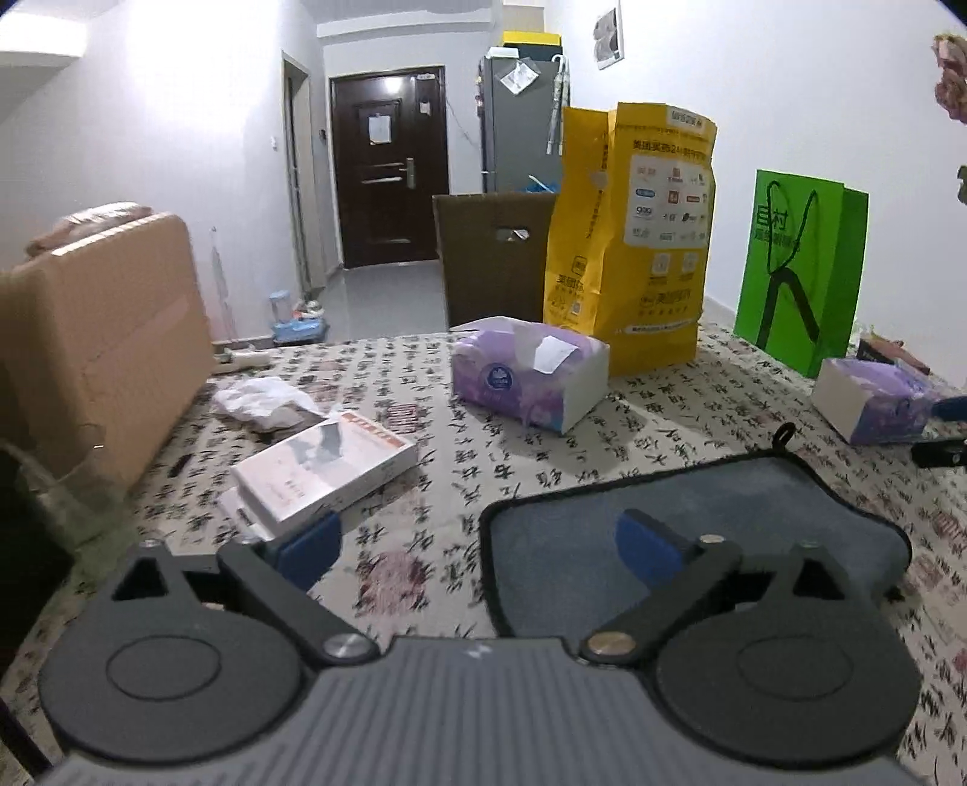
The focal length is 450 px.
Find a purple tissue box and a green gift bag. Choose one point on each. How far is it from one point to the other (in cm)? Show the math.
Purple tissue box: pixel (530, 372), depth ≈ 39.4 cm
Green gift bag: pixel (801, 272), depth ≈ 48.7 cm
Gap in the image plane ≈ 42.3 cm
Depth gap = 48.7 - 39.4 = 9.3 cm
Straight-line distance = √(gap in the image plane² + depth gap²) = √(42.3² + 9.3²) = 43.3 cm
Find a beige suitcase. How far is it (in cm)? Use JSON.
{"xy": [102, 338], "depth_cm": 28.1}
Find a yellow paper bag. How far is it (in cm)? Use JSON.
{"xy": [636, 241], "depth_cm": 41.6}
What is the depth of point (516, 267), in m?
1.146
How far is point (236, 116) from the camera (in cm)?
191.2
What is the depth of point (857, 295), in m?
0.458
